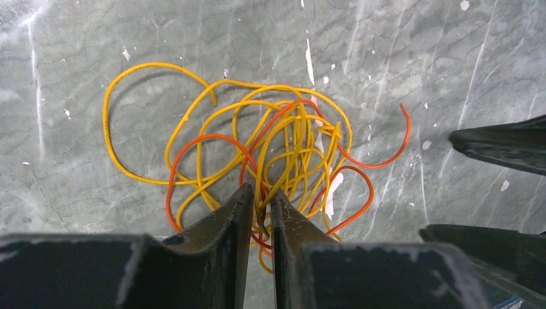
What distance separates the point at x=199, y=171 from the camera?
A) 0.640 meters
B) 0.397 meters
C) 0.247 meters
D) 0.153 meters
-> D
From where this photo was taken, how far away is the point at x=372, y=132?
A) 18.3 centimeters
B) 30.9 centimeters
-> A
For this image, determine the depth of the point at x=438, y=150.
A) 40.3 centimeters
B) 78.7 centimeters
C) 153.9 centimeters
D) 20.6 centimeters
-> D
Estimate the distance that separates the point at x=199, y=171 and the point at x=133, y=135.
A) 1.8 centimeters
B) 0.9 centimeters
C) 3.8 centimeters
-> C
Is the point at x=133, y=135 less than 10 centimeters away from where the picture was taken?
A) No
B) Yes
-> A
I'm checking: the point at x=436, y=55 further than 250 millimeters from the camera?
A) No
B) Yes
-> A
